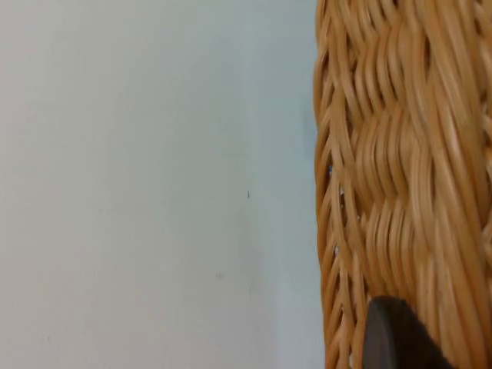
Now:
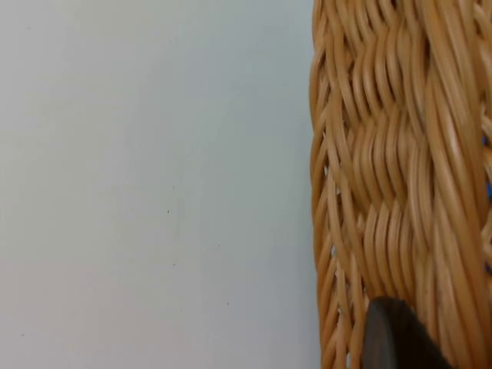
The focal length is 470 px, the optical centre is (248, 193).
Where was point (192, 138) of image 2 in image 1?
[78, 268]
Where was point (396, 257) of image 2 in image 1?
moved
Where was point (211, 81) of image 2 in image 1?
[100, 208]
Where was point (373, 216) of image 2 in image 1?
moved
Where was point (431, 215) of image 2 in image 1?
moved
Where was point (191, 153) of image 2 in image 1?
[76, 283]
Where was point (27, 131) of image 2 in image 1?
out of view
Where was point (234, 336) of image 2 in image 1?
out of view
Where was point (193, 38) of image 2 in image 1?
[81, 170]
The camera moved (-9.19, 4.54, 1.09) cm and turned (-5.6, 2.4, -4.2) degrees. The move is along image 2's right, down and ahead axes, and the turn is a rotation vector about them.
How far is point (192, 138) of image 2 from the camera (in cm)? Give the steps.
Same point in image 1: (78, 268)
Lens distortion: small
Corrected for the turn = (78, 268) rotated by (5.6, -2.4, 4.2) degrees = (54, 209)
Shift in x = 54 - 192 = -138 px
Pixels from centre = 54 - 248 = -194 px
Depth = (focal length × move right - pixels from centre × move ahead) / shift = (470 × (-9.19) - (-194) × 1.09) / (-138) = (-4319.3 - (-211.46)) / (-138) = -4107.84 / (-138) = 29.8 cm
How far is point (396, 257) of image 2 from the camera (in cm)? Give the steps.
Same point in image 1: it moved, so can't triangulate
Depth ≈ 11.6 cm
